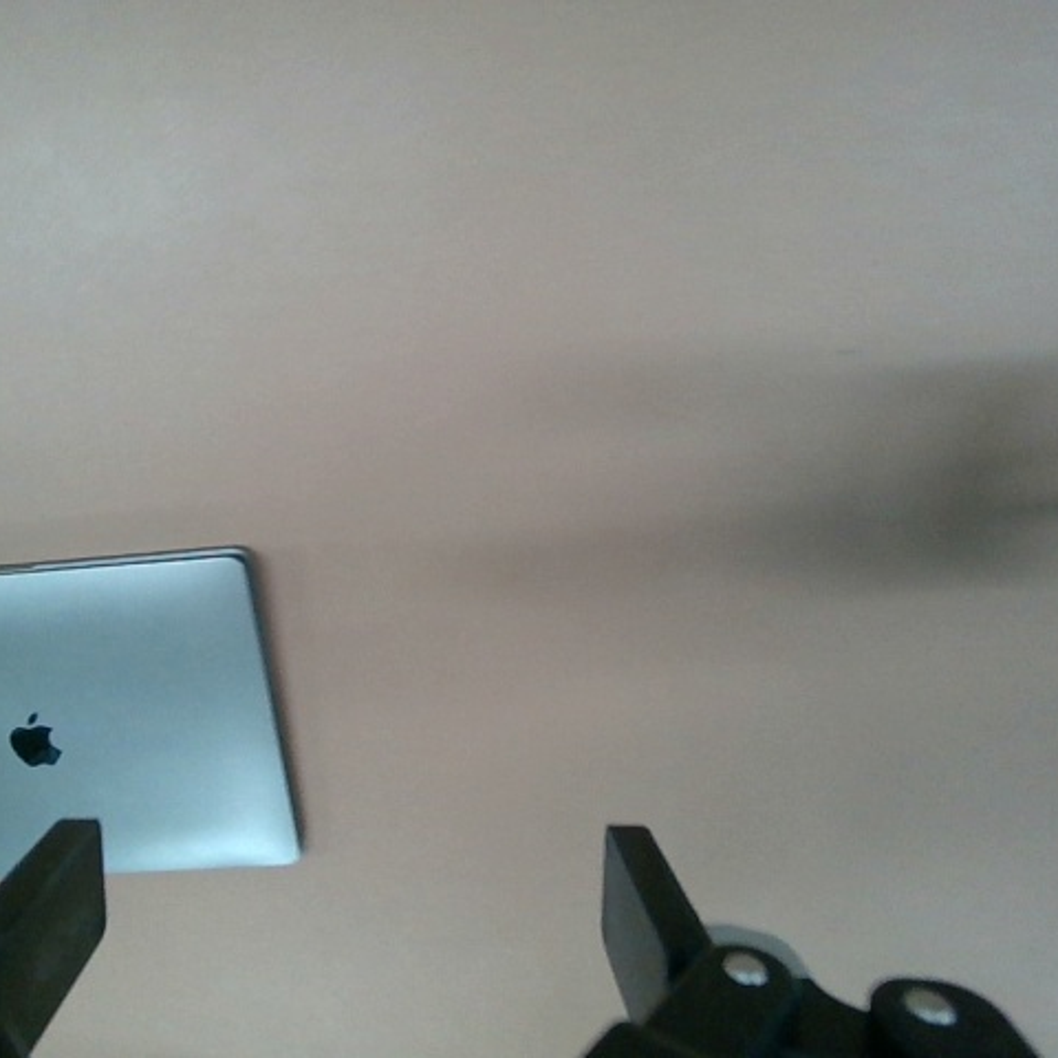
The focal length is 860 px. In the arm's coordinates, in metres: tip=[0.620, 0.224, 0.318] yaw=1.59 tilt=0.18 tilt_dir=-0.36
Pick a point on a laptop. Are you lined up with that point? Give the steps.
Laptop: at (40, 706)
Going straight down, the gripper lands at: (429, 481)
Offset right in the picture ≈ -0.237 m
Offset up in the picture ≈ -0.138 m
Picture right, in the arm's axes = (cos(yaw), sin(yaw)) = (cos(1.59), sin(1.59)) = (-0.019, 1.000)
Picture up, in the arm's axes = (-sin(yaw), cos(yaw)) = (-1.000, -0.019)
Move = offset right × picture right + offset up × picture up = -0.237 × (-0.019, 1.000) + (-0.138) × (-1.000, -0.019) = (0.143, -0.234) m
Goal = tip + move = (0.620, 0.224) + (0.143, -0.234) = (0.763, -0.010) m
Distance to move = √(0.143² + (-0.234)²) = 0.274 m
Lined up (within 0.02 m)? 0.274 ≥ 0.02, so no
